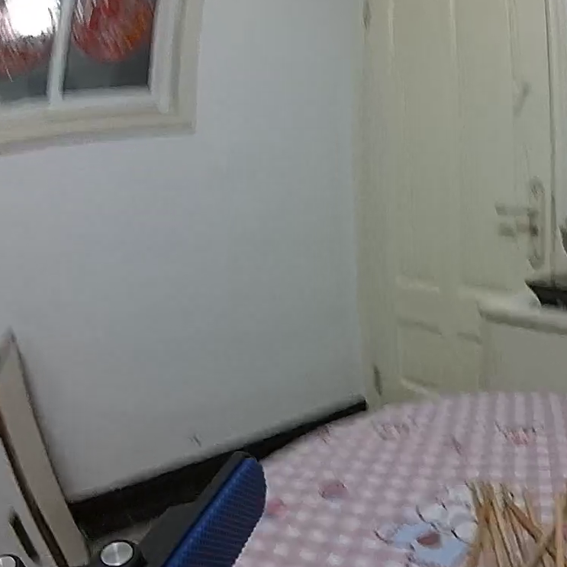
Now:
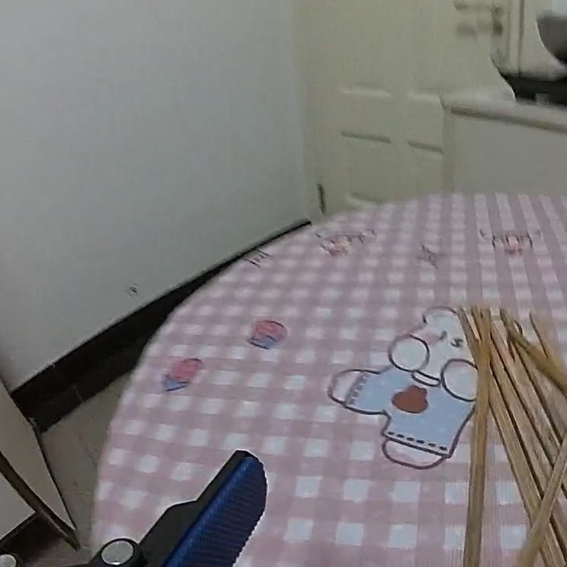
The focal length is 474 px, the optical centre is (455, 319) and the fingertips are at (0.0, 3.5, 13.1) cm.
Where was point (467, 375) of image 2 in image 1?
[470, 527]
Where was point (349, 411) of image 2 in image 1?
[387, 544]
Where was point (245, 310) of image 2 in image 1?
[317, 473]
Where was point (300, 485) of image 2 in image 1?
out of view
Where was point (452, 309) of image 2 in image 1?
[466, 483]
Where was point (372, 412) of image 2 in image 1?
[402, 545]
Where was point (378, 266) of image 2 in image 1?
[417, 451]
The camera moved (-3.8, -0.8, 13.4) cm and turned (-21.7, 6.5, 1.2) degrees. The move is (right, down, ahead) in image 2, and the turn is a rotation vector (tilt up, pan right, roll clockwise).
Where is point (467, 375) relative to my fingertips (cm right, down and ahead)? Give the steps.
Match in image 1: (470, 527)
Lens distortion: significant, but it mostly cancels in the depth
Corrected for the turn = (470, 527) rotated by (21.7, -6.5, -1.2) degrees = (419, 336)
Parallax in x = 419 − 467 = -48 px
Pixels from centre = 419 − 455 = -36 px
Depth = (focal length × move right − pixels from centre × move ahead) ÷ parallax = (474 × (-3.8) − (-36) × 13.4) ÷ (-48) = (-1801.2 − (-482.4)) ÷ (-48) = -1318.8 ÷ (-48) = 27.5 cm
Right of the camera = (x − centre x) × depth ÷ focal length = (467 − 455) × 27.5 ÷ 474 = 0.7 cm
Down from the camera = (y − centre y) × depth ÷ focal length = (375 − 319) × 27.5 ÷ 474 = 3.2 cm
From the fingertips = (right, down, depth) − fingertips = (0.7, 3.2, 27.5) − (0.0, 3.5, 13.1) = (0.7, -0.3, 14.4) cm
Would the fingertips close on that exact spot? no
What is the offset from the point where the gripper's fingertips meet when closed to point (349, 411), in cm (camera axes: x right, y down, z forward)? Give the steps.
Match in image 1: (387, 544)
Lens distortion: too large to triangulate
Depth ≈ 25.0 cm
Right of the camera ≈ -5.8 cm
Down from the camera ≈ 5.0 cm
From the fingertips = (right, down, depth) − fingertips = (-5.8, 5.0, 25.0) − (0.0, 3.5, 13.1) = (-5.8, 1.5, 11.9) cm
Would the fingertips close on that exact spot? no
